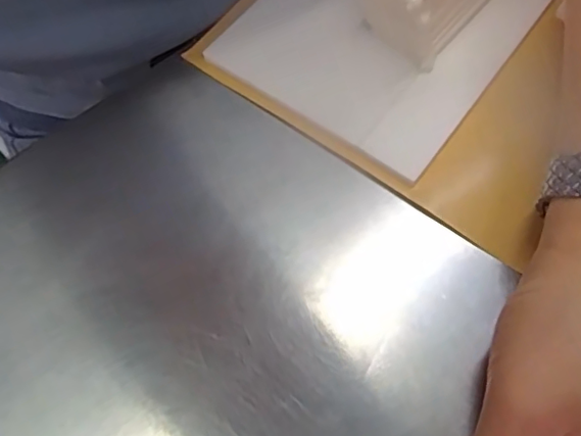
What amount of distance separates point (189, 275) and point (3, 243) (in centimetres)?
15.1

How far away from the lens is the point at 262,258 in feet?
1.971

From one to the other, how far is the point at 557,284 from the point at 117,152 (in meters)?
0.470

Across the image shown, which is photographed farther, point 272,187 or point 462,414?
point 272,187

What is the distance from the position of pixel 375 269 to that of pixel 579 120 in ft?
1.240

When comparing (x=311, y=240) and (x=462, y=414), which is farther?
(x=311, y=240)

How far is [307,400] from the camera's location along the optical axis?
567mm

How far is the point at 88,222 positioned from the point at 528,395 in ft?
1.534

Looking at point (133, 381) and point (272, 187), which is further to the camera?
point (272, 187)

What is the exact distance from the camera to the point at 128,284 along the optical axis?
57.7 cm

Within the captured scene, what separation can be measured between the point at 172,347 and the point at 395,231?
0.235m

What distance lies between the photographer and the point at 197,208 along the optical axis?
1.974 ft

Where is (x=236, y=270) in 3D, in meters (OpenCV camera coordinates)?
(-0.048, 0.050, 0.598)

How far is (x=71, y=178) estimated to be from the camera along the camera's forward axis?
22.51 inches

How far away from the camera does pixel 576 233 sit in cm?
20.3

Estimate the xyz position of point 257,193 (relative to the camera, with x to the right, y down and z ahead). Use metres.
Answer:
(-0.028, -0.024, 0.608)

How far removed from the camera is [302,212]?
607 millimetres

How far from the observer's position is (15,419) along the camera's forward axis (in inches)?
19.79

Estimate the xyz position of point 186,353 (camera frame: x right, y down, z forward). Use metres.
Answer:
(-0.089, 0.124, 0.573)

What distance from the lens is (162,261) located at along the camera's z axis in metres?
0.590

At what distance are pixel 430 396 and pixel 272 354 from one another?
0.511 ft
